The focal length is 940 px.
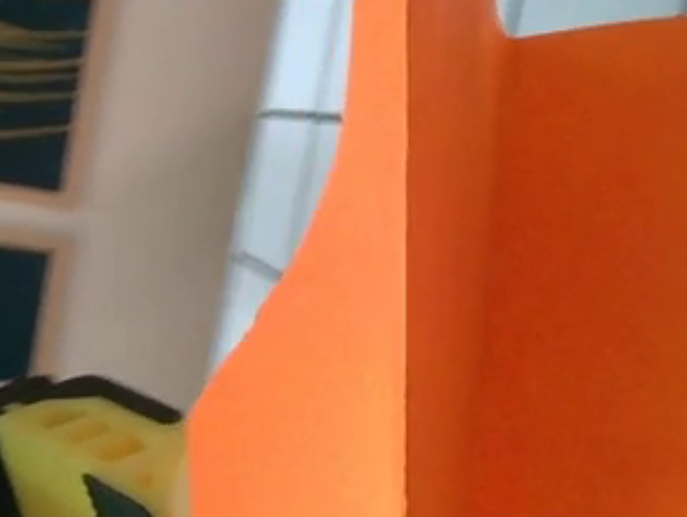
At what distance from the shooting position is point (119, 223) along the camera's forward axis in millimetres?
729

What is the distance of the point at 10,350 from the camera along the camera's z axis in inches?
28.24

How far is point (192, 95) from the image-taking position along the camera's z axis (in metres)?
0.731

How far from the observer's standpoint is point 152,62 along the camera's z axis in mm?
718

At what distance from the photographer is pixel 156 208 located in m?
0.736

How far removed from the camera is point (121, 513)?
0.151 metres

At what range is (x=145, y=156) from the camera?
0.726 m

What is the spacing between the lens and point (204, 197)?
745 mm

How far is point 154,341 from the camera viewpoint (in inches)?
29.61

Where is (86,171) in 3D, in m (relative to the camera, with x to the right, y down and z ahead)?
(-0.194, -0.066, 0.714)

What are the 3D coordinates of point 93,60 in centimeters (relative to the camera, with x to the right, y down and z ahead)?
(-18.6, -14.8, 70.4)

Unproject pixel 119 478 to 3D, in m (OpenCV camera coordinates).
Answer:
(-0.036, 0.036, 0.154)
